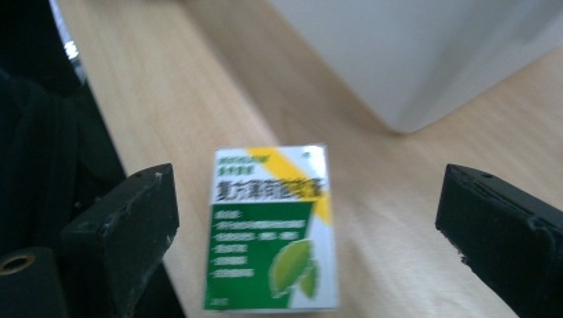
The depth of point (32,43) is 35.0cm.
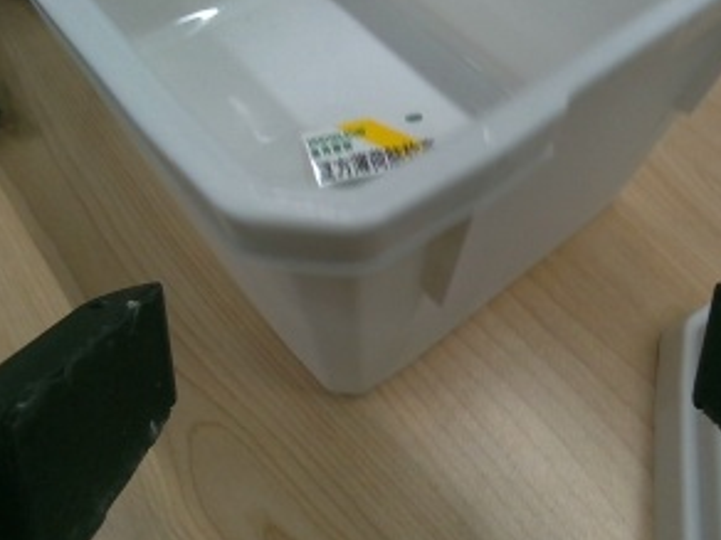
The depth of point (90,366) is 6.6cm.
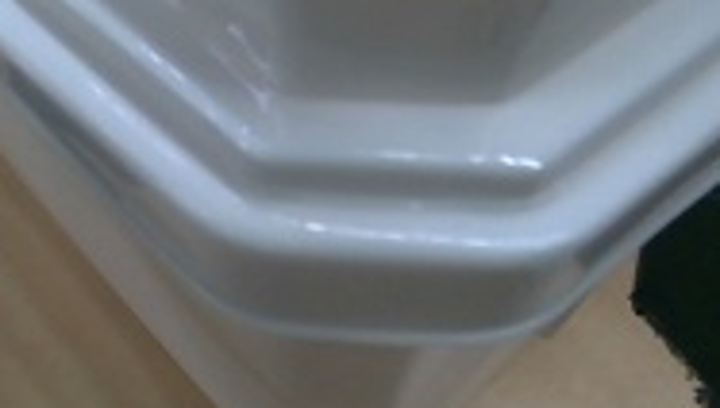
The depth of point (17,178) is 19.4cm.
